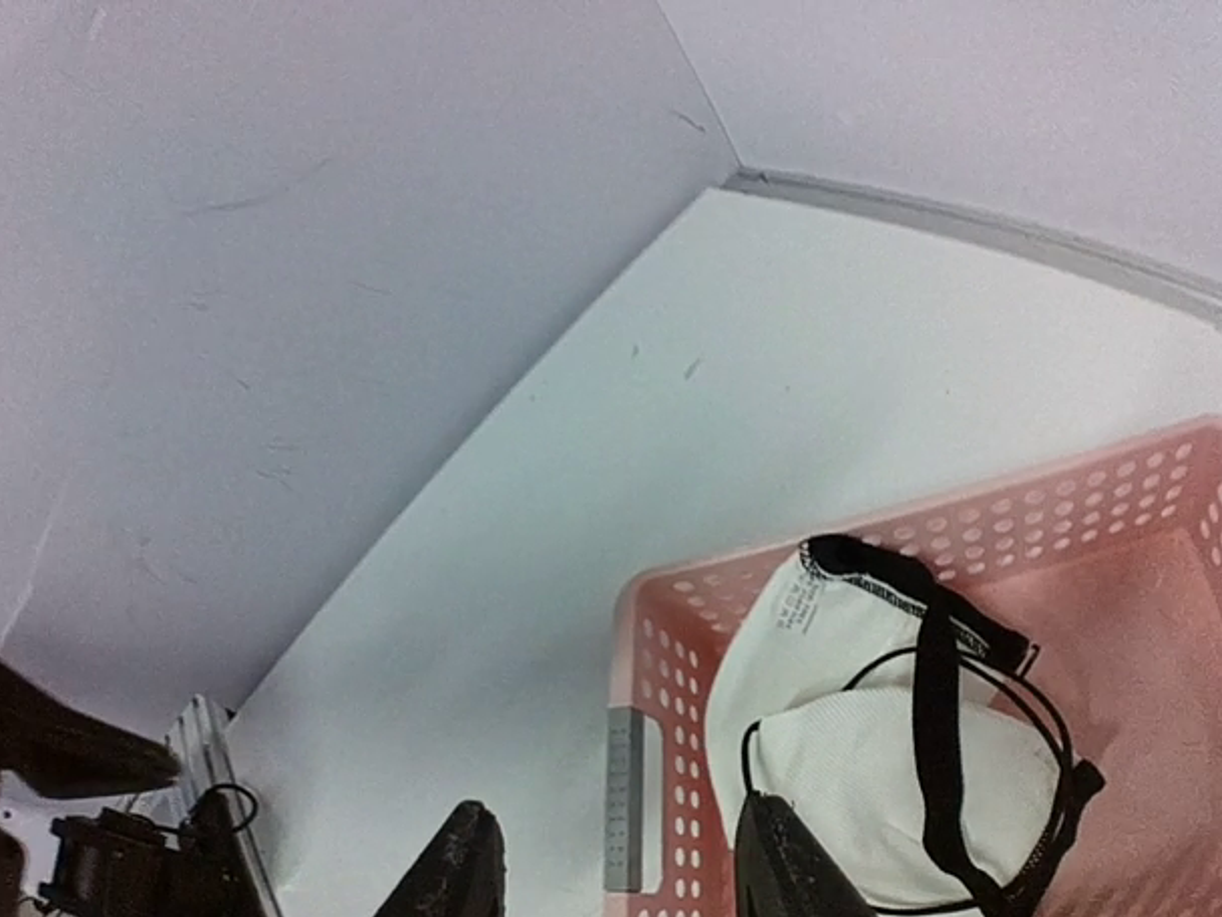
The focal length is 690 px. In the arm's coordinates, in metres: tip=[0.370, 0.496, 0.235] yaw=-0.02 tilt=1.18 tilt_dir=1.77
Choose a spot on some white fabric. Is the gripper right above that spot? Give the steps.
White fabric: pixel (829, 749)
Where the gripper would land: (870, 892)
Error right in the image ~ -0.001 m
Error up in the image ~ 0.058 m
Image right, in the arm's axes = (cos(yaw), sin(yaw)) = (cos(-0.02), sin(-0.02)) = (1.000, -0.020)
Image up, in the arm's axes = (-sin(yaw), cos(yaw)) = (0.020, 1.000)
Move = error right * image right + error up * image up = -0.001 * (1.000, -0.020) + 0.058 * (0.020, 1.000) = (0.000, 0.058) m
Target = tip + move = (0.370, 0.496) + (0.000, 0.058) = (0.370, 0.554) m
Distance to move = sqrt(0.000**2 + 0.058**2) = 0.058 m
Lined up (within 0.02 m)? 0.058 >= 0.02, so no
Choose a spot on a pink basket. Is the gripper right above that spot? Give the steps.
Pink basket: pixel (1128, 554)
Where the gripper would land: (870, 892)
Error right in the image ~ 0.161 m
Error up in the image ~ 0.125 m
Image right, in the arm's axes = (cos(yaw), sin(yaw)) = (cos(-0.02), sin(-0.02)) = (1.000, -0.020)
Image up, in the arm's axes = (-sin(yaw), cos(yaw)) = (0.020, 1.000)
Move = error right * image right + error up * image up = 0.161 * (1.000, -0.020) + 0.125 * (0.020, 1.000) = (0.164, 0.122) m
Target = tip + move = (0.370, 0.496) + (0.164, 0.122) = (0.534, 0.618) m
Distance to move = sqrt(0.164**2 + 0.122**2) = 0.204 m
Lined up (within 0.02 m)? 0.204 >= 0.02, so no
